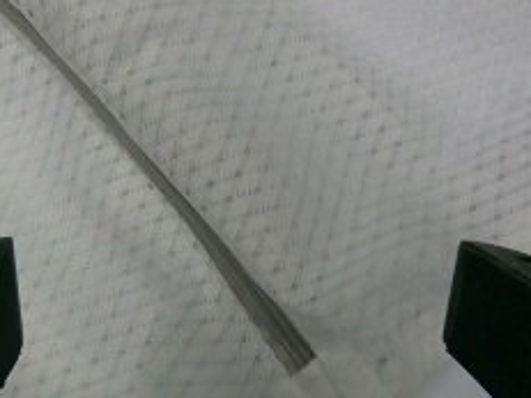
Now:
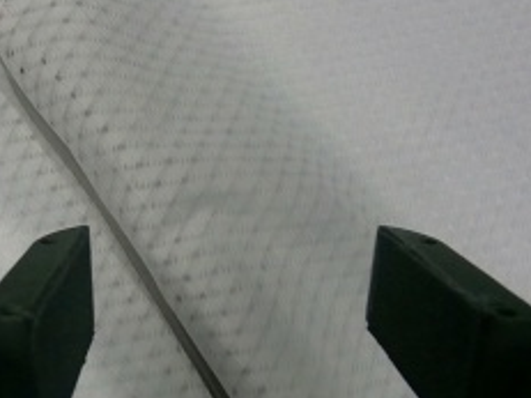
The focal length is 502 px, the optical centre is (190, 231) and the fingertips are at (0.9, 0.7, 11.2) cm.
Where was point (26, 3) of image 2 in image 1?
out of view
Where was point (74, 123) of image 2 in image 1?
out of view
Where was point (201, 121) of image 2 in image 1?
out of view
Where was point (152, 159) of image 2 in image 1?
out of view
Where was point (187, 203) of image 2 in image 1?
[135, 35]
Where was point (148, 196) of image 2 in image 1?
[94, 31]
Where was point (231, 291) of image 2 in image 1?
[188, 111]
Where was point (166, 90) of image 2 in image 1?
out of view
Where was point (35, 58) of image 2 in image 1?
out of view
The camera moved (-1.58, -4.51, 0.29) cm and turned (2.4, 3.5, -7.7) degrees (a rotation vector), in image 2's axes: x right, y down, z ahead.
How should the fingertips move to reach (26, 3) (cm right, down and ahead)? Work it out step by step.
In image 1: out of view, so can't triangulate
Estimated depth ≈ 16.1 cm
Right of the camera = (x - centre x) × depth / focal length = (26 - 190) × 16.1 / 502 = -5.3 cm
Down from the camera = (y - centre y) × depth / focal length = (3 - 231) × 16.1 / 502 = -7.3 cm
Offset = (right, down, depth) - fingertips = (-5.3, -7.3, 16.1) - (0.9, 0.7, 11.2) = (-6.2, -8.0, 4.9) cm
Would the fingertips close on that exact spot? no
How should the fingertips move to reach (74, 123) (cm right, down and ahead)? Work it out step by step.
In image 1: out of view, so can't triangulate
Estimated depth ≈ 15.8 cm
Right of the camera = (x - centre x) × depth / focal length = (74 - 190) × 15.8 / 502 = -3.7 cm
Down from the camera = (y - centre y) × depth / focal length = (123 - 231) × 15.8 / 502 = -3.4 cm
Offset = (right, down, depth) - fingertips = (-3.7, -3.4, 15.8) - (0.9, 0.7, 11.2) = (-4.6, -4.1, 4.6) cm
Would the fingertips close on that exact spot? no
